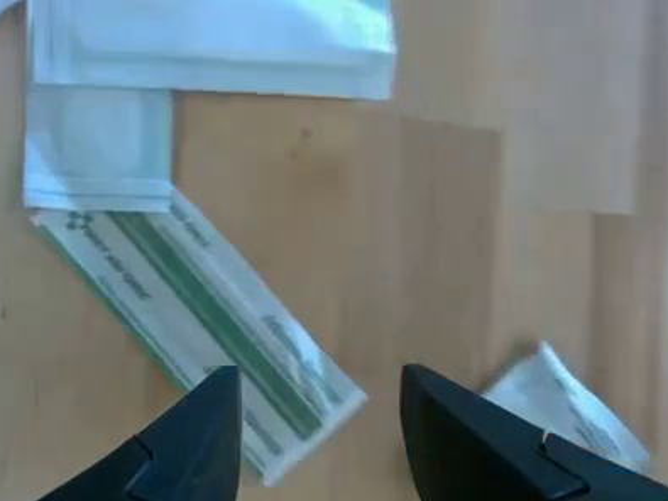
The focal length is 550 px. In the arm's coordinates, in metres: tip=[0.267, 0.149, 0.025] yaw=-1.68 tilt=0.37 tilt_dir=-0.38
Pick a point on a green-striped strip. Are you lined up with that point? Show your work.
Green-striped strip: at (200, 325)
Going straight down, the gripper lands at: (307, 371)
Offset right in the picture ≈ -0.027 m
Offset up in the picture ≈ 0.012 m
Picture right, in the arm's axes = (cos(yaw), sin(yaw)) = (cos(-1.68), sin(-1.68)) = (-0.109, -0.994)
Picture up, in the arm's axes = (-sin(yaw), cos(yaw)) = (0.994, -0.109)
Move = offset right × picture right + offset up × picture up = -0.027 × (-0.109, -0.994) + 0.012 × (0.994, -0.109) = (0.015, 0.026) m
Target = tip + move = (0.267, 0.149) + (0.015, 0.026) = (0.282, 0.175) m
Distance to move = √(0.015² + 0.026²) = 0.030 m
Lined up (within 0.02 m)? 0.030 ≥ 0.02, so no
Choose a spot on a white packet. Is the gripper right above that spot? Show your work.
White packet: at (208, 48)
Going straight down, the gripper lands at: (307, 371)
Offset right in the picture ≈ -0.026 m
Offset up in the picture ≈ 0.081 m
Picture right, in the arm's axes = (cos(yaw), sin(yaw)) = (cos(-1.68), sin(-1.68)) = (-0.109, -0.994)
Picture up, in the arm's axes = (-sin(yaw), cos(yaw)) = (0.994, -0.109)
Move = offset right × picture right + offset up × picture up = -0.026 × (-0.109, -0.994) + 0.081 × (0.994, -0.109) = (0.083, 0.017) m
Target = tip + move = (0.267, 0.149) + (0.083, 0.017) = (0.350, 0.166) m
Distance to move = √(0.083² + 0.017²) = 0.085 m
Lined up (within 0.02 m)? 0.085 ≥ 0.02, so no
